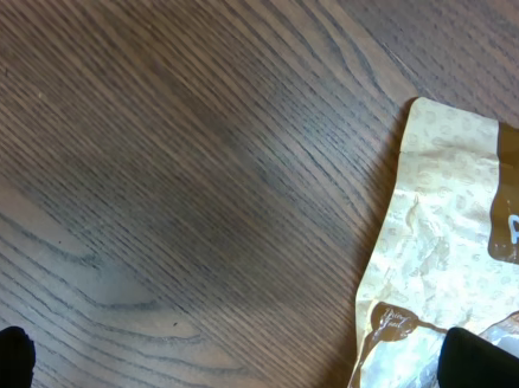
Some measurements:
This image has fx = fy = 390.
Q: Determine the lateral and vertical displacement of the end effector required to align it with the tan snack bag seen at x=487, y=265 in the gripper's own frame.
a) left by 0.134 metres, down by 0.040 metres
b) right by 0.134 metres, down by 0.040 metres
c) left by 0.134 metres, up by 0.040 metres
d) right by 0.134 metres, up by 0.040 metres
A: b
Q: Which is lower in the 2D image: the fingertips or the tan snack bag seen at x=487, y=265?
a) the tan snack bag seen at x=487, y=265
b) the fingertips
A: b
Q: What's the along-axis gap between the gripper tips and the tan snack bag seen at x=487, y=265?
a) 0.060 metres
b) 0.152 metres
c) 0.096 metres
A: c
